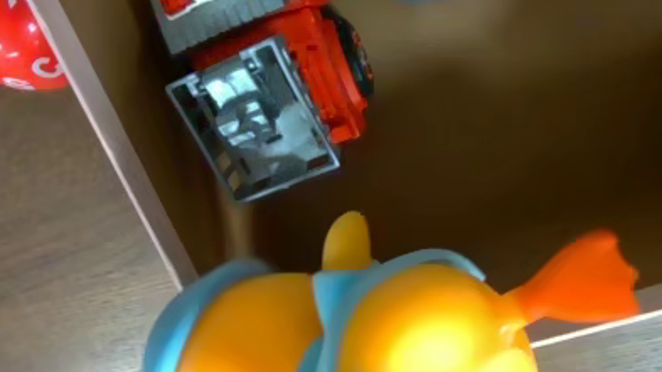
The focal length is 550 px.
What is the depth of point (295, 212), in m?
0.260
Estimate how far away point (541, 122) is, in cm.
23.6
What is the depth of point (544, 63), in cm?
22.7
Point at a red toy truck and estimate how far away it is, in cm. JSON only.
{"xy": [277, 88], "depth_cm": 16.7}
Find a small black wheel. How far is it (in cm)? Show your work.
Pixel: (354, 51)
Edges: (336, 13), (372, 94)
Size in pixels = sqrt((372 - 336)^2 + (94 - 13)^2) = 89 px
Real size: about 3.5 cm
Distance from the camera = focal length * real size / size in pixels = 550 * 3.5 / 89 = 21.6 cm
